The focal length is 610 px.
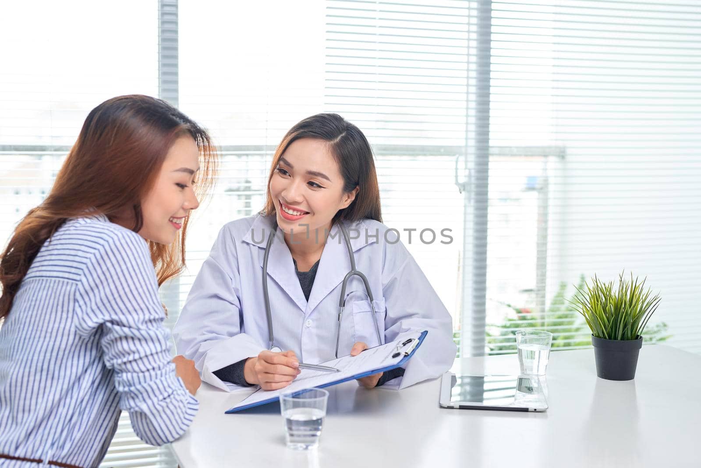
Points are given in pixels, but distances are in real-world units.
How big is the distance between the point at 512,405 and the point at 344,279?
555mm

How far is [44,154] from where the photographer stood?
2.37 m

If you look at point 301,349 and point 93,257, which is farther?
point 301,349

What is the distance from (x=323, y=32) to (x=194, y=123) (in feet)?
4.90

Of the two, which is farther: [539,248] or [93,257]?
[539,248]

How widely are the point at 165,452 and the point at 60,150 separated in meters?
1.28

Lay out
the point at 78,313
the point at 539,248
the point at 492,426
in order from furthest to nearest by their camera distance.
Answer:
1. the point at 539,248
2. the point at 492,426
3. the point at 78,313

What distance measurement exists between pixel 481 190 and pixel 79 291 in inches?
84.2

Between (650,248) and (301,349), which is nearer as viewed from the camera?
(301,349)

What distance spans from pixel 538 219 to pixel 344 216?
4.74ft

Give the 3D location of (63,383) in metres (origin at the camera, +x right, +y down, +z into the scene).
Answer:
(-0.46, 0.24, 0.99)

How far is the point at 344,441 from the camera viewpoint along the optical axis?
1084 millimetres

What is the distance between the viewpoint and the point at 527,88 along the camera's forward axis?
111 inches

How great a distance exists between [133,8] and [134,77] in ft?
0.88

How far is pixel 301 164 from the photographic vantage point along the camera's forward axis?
5.36 feet

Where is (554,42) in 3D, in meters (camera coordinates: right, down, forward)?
(0.94, -0.89, 2.85)

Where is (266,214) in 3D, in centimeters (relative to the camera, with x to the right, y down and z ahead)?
(-24, -6, 177)

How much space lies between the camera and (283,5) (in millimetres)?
2523

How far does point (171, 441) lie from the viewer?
1051 mm

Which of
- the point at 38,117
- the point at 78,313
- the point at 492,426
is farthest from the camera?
the point at 38,117

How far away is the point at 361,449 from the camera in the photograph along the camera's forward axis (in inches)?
41.4

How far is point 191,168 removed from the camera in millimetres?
1179

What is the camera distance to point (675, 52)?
3.05 meters
